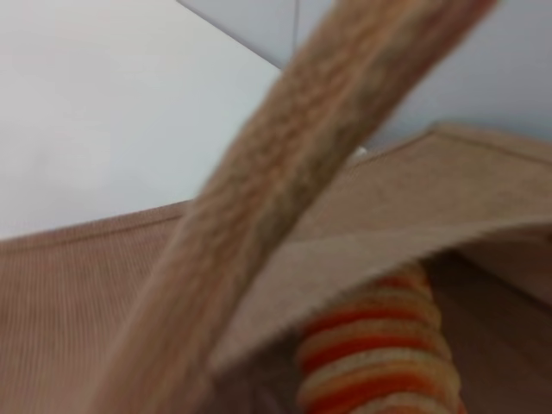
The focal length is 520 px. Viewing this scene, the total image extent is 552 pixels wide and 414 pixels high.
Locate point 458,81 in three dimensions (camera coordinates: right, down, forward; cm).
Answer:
(12.6, -9.1, 37.6)

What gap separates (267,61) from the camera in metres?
0.531

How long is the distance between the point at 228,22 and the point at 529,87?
1.112ft

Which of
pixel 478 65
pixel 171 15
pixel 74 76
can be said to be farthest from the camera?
pixel 171 15

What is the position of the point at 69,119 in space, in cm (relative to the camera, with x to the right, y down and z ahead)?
(-16.7, -7.0, 41.4)

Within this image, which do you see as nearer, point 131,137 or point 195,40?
point 131,137

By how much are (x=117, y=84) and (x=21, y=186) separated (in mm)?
148

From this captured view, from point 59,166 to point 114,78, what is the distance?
128 mm

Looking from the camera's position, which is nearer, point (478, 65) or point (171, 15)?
point (478, 65)

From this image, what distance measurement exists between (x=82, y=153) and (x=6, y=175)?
5.2 cm

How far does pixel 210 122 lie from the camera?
43.1cm

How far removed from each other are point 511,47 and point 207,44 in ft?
0.985

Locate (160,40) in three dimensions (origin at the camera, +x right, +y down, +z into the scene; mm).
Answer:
(-121, -168, 526)

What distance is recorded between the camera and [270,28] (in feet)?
1.699

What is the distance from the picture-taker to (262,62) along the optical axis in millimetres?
513

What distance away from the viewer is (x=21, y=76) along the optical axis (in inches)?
17.81

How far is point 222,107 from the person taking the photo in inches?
17.78

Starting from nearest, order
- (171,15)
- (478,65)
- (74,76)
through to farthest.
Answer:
1. (478,65)
2. (74,76)
3. (171,15)

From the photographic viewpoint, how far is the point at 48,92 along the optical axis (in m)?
0.438

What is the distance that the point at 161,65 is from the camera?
493 mm

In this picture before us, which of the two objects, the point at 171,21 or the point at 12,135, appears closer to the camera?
the point at 12,135

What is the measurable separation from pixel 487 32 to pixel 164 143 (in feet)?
0.791

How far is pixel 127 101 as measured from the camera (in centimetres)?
44.3
